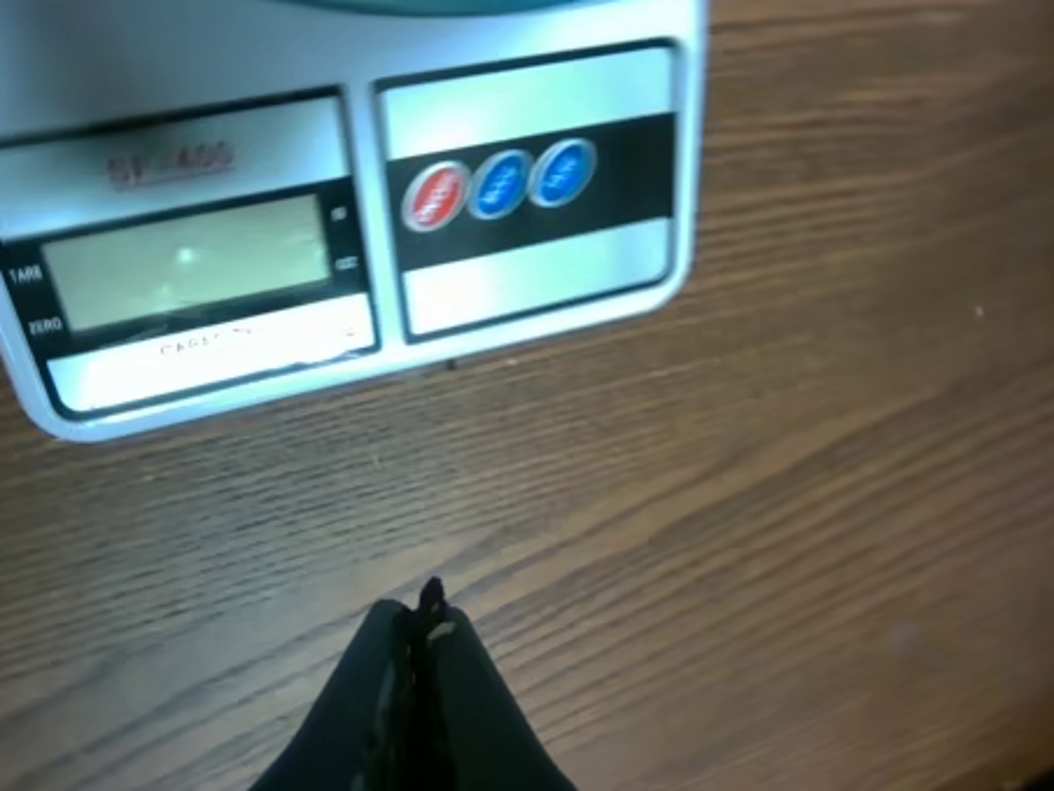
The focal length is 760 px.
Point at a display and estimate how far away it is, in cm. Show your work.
Location: (162, 267)
Endpoints: (56, 288), (322, 234)
Size in the image = √((322 - 56)² + (288 - 234)²) = 271 px
Real size ≈ 5.1 cm
Depth = focal length × real size / size in the image = 760 × 5.1 / 271 = 14.3 cm
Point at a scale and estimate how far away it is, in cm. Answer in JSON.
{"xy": [292, 192], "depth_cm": 14.7}
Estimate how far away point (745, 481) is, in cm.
22.9
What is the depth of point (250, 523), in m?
0.19
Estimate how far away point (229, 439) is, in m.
0.18
